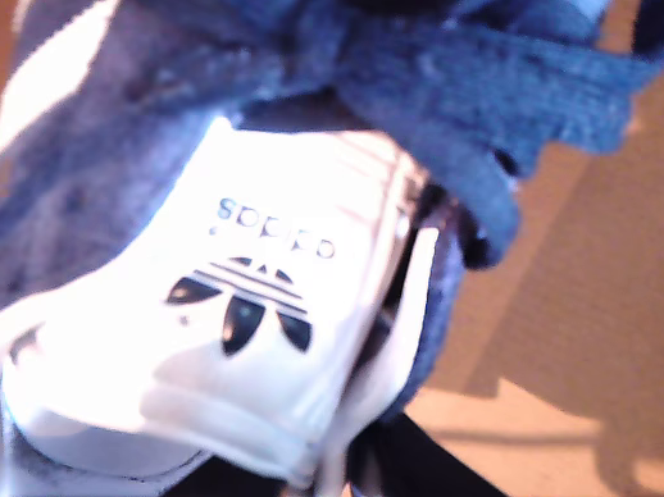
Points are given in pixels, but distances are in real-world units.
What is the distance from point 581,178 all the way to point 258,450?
0.109m

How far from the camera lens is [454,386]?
169mm

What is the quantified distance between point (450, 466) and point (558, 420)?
0.092 meters

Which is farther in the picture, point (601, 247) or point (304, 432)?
point (601, 247)

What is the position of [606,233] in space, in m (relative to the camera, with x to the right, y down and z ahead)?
(0.070, -0.004, 0.150)

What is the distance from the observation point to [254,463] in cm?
8.4

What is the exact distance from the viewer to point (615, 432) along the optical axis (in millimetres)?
162

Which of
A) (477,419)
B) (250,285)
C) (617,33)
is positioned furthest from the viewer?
(477,419)

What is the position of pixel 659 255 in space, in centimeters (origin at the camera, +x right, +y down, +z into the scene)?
(8.2, 0.2, 14.9)

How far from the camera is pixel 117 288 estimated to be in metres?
0.079

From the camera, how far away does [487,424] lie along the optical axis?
17.0 centimetres

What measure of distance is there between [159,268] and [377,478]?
46 mm

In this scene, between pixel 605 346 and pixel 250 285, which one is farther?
pixel 605 346

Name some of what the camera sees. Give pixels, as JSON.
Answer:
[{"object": "blue shoe", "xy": [71, 169]}]

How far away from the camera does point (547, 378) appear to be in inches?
6.40

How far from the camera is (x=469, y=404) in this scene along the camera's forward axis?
17.0 cm

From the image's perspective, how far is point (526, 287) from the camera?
0.157 m
